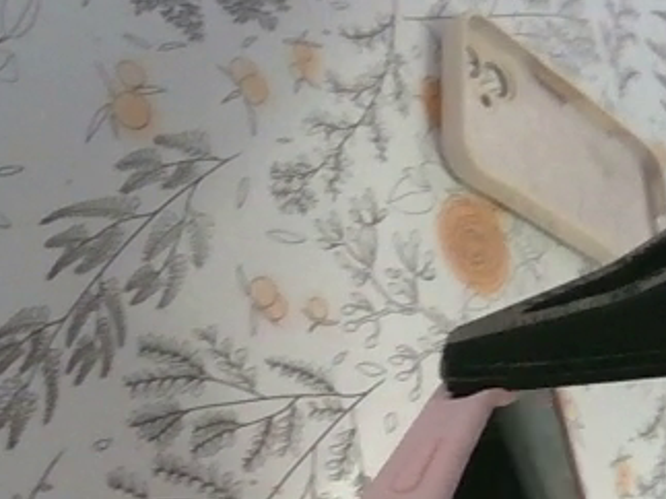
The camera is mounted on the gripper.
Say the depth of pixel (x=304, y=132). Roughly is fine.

The camera is 29 cm from pixel (x=304, y=132).

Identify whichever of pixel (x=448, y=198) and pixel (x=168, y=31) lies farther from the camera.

Pixel (x=448, y=198).

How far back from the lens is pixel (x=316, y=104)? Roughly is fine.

It's about 30 cm away.

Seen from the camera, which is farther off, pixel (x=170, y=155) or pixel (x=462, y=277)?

Pixel (x=462, y=277).

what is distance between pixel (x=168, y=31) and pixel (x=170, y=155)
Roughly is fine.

Roughly 4 cm.

